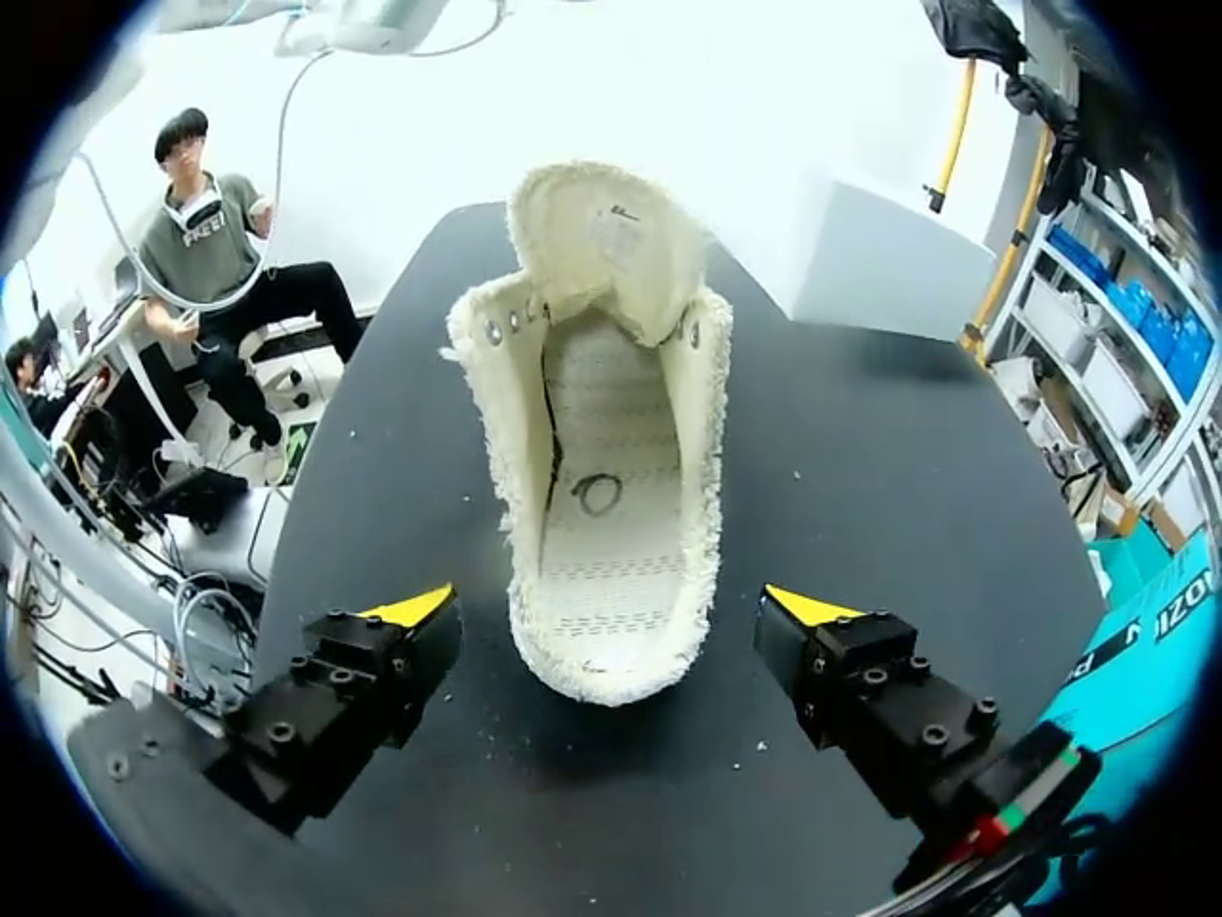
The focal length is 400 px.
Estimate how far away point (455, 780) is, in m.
0.11
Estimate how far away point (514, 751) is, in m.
0.12
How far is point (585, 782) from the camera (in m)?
0.12
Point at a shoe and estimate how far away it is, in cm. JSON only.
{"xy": [602, 518], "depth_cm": 18.2}
